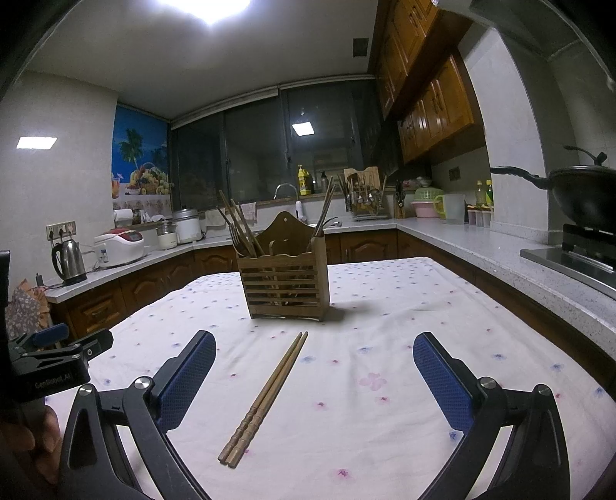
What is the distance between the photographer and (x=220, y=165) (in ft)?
7.08

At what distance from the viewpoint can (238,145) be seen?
2105 mm

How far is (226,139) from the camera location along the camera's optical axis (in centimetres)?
209.8

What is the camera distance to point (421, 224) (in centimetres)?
120.7

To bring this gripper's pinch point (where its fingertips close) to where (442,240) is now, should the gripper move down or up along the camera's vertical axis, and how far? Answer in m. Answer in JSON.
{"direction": "up", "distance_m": 0.111}

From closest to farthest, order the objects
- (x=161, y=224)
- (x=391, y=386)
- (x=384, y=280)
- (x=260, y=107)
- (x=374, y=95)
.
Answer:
(x=391, y=386), (x=384, y=280), (x=161, y=224), (x=374, y=95), (x=260, y=107)

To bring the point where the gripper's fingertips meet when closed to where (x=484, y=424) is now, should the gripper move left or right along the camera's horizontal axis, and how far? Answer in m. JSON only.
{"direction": "right", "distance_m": 0.048}

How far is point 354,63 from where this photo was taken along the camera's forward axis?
1574 millimetres

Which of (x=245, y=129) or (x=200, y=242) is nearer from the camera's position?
(x=200, y=242)

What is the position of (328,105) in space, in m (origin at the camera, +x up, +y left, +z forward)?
(1.526, -0.145, 1.920)

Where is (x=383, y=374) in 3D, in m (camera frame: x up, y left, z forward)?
(-0.122, -0.078, 0.233)

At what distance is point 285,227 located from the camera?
1.430ft

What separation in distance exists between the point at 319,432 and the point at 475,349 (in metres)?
0.21

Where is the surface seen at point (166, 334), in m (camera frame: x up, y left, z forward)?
(-0.132, 0.276, 0.368)

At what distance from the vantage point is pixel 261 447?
15.4cm

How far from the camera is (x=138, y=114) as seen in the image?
1.50 metres

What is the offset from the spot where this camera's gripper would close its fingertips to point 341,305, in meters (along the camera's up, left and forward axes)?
(-0.042, -0.052, 0.312)

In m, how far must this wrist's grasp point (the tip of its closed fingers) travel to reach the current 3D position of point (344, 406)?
0.12

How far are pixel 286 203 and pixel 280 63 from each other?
1328 mm

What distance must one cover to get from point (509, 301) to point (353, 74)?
94.57 inches

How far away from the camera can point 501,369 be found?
0.591ft

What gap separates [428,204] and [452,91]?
914 mm

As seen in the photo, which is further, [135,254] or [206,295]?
[135,254]

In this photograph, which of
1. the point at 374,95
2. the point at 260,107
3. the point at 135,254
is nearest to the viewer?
the point at 135,254

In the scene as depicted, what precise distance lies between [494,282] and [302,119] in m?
2.20

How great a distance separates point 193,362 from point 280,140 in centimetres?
233.4

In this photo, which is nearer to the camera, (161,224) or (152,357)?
(152,357)
